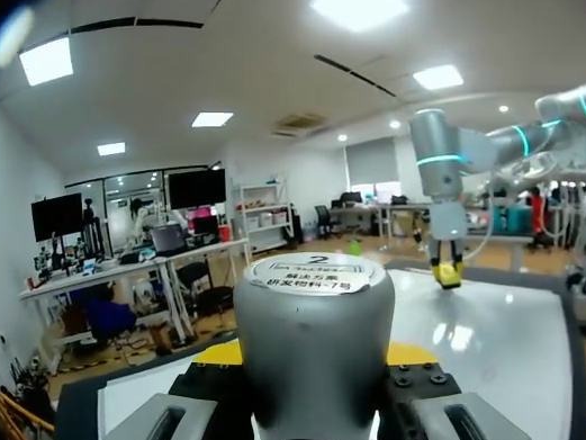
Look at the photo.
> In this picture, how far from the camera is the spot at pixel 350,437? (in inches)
2.3
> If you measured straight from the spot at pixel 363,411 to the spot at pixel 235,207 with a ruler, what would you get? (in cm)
518.4
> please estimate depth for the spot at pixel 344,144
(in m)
5.803
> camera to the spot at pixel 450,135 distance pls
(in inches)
15.7
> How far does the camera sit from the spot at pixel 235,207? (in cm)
507.6
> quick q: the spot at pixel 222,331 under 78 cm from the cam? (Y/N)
N
